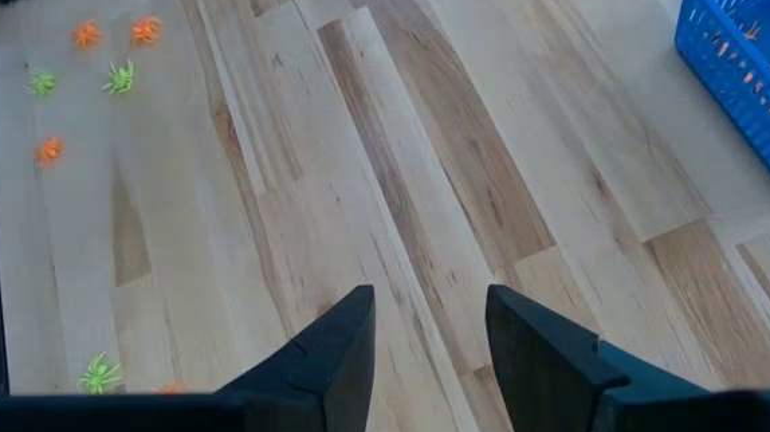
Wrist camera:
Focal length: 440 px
Measure the sideways offset of the spider seen at (99,376) from the jaws. 0.224 m to the left
If the hand keeps moving straight where it points, how far until the fingertips are level with the spider seen at (99,376)? 0.158 m
End effector frame, image vertical: up or down toward the spider seen at (99,376)? Down
